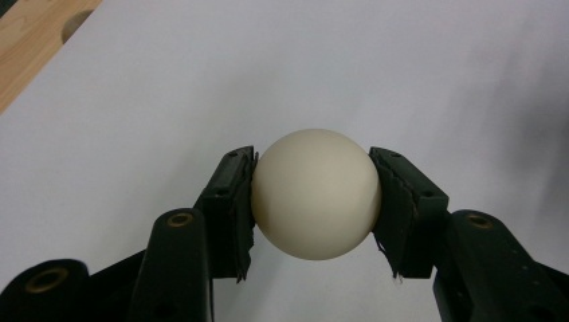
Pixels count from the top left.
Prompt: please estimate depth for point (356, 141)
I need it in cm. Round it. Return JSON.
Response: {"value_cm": 22}

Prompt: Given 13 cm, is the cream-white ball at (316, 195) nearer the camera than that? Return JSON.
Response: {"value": true}

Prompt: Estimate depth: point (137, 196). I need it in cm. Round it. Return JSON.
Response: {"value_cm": 21}

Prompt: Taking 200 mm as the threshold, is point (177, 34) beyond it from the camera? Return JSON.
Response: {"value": true}

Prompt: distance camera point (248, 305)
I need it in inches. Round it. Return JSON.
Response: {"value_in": 7}

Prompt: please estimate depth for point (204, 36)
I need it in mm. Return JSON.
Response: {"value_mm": 247}

